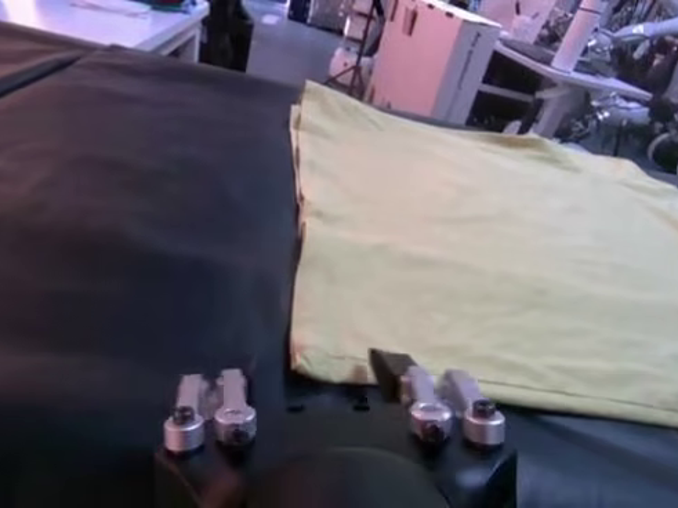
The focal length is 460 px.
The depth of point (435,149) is 56.3 centimetres.
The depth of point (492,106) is 388.7 centimetres.
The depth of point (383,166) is 47.9 centimetres.
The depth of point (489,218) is 44.0 centimetres.
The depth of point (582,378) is 28.1 centimetres.
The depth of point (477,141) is 63.2 centimetres.
